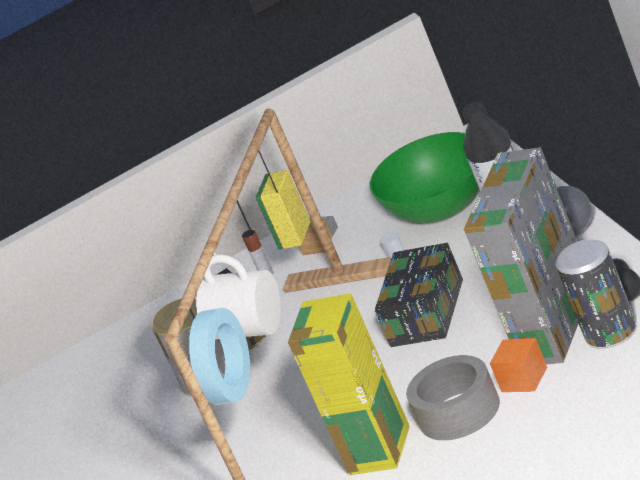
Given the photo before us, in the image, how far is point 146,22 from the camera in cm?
651.8

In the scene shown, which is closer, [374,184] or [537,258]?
[537,258]

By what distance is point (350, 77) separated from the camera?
13.309 feet

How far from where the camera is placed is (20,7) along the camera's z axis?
6.711m

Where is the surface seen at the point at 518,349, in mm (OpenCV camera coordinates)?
(239, 132, 3400)

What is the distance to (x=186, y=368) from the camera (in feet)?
10.768

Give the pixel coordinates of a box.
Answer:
(524, 250)

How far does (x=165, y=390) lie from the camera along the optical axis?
3.698 meters

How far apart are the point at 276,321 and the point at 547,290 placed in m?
0.334

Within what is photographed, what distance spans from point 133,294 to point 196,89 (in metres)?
2.131

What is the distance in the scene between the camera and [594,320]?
11.126 feet

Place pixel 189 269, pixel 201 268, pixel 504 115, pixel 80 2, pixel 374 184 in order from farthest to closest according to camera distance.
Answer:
pixel 80 2
pixel 504 115
pixel 189 269
pixel 374 184
pixel 201 268

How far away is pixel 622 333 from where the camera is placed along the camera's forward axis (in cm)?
340.4

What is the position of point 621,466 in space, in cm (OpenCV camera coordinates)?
(34.4, 25.8, 321.7)

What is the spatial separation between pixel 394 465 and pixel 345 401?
0.107 m

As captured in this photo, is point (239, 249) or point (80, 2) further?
point (80, 2)

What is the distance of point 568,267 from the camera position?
3.364 meters

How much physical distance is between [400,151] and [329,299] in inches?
22.41
